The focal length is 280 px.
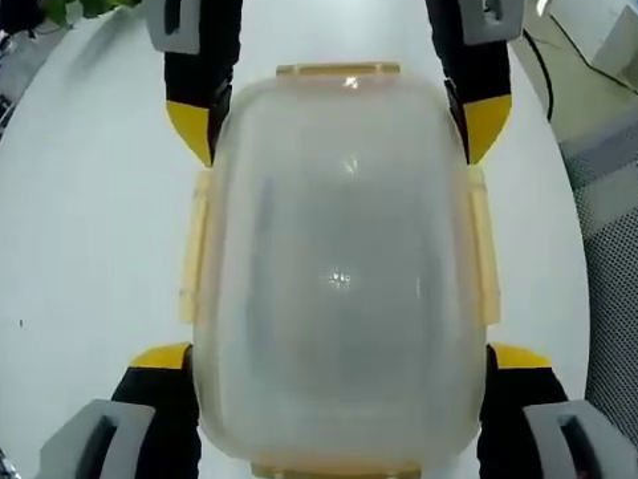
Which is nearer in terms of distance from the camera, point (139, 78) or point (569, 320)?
point (569, 320)

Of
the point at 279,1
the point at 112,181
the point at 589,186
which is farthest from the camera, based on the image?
the point at 279,1

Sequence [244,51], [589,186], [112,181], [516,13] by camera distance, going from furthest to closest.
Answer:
[244,51]
[112,181]
[589,186]
[516,13]

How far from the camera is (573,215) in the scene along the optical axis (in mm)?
152

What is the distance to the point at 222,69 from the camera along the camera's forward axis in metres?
0.091

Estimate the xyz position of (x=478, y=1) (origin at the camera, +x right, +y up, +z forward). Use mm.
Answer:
(48, 74, 53)

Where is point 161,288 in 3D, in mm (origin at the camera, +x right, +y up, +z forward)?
(-113, -36, 176)

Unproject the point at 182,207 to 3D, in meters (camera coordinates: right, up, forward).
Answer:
(-0.102, 0.021, 0.190)

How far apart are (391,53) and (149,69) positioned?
284 millimetres

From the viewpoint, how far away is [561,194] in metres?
0.158

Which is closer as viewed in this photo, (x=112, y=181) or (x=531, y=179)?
(x=531, y=179)

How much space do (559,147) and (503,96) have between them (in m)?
0.166

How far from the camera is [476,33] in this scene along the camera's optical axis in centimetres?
6.3

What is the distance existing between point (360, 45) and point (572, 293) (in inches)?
11.00

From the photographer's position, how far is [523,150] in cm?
17.1

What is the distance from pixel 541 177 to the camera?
0.537 ft

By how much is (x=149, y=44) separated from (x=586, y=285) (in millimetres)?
565

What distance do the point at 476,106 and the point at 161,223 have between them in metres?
0.211

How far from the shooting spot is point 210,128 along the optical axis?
11.5 cm

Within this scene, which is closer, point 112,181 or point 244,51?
point 112,181

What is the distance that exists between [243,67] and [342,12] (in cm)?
13.1

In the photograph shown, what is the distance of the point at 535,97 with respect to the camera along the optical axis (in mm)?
183

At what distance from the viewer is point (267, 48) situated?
8.96 inches
